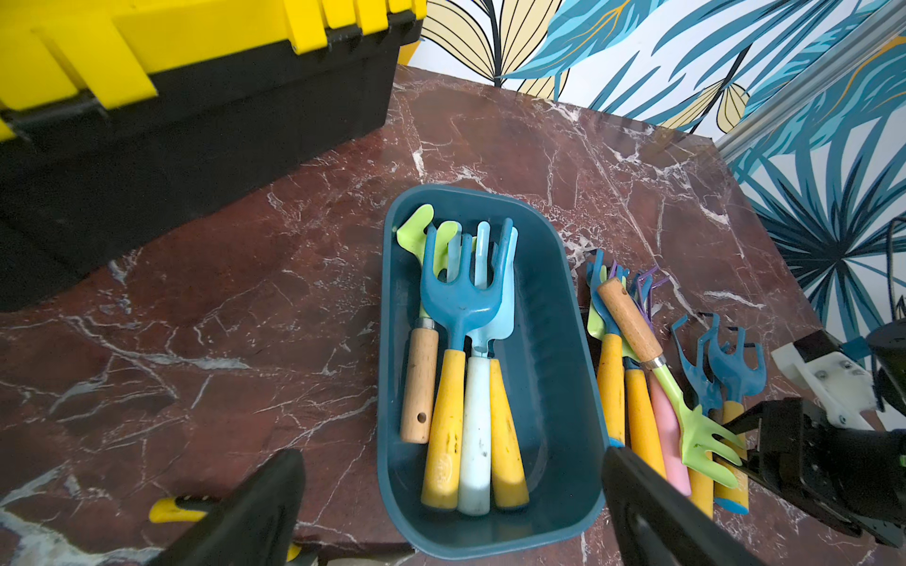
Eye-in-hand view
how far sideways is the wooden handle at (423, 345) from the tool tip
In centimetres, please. 2.3 centimetres left.
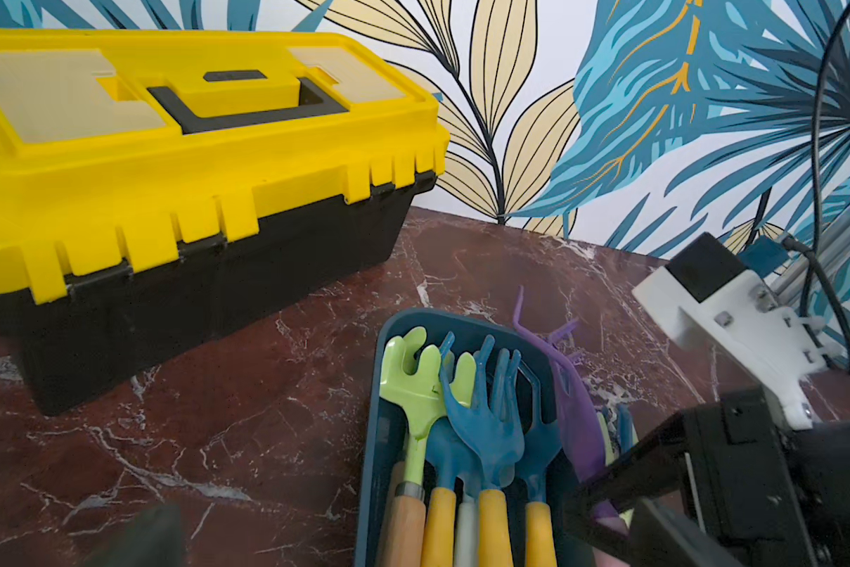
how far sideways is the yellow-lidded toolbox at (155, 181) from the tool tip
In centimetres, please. 13.4 centimetres left.
